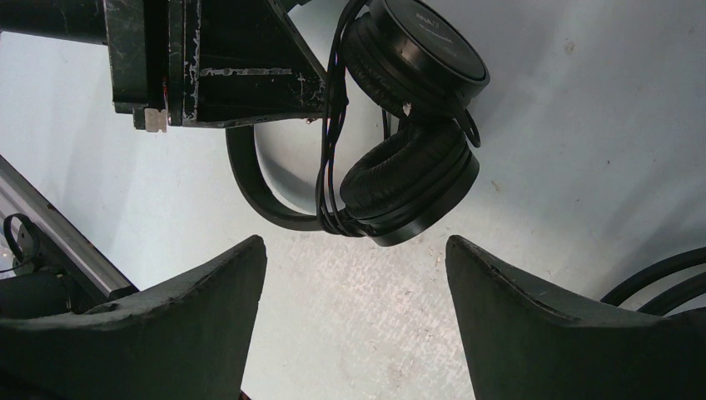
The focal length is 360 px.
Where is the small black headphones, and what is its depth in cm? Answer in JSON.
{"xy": [413, 62], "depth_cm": 13.6}
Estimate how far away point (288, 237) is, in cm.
26.2
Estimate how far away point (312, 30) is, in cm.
24.0
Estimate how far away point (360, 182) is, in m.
0.152
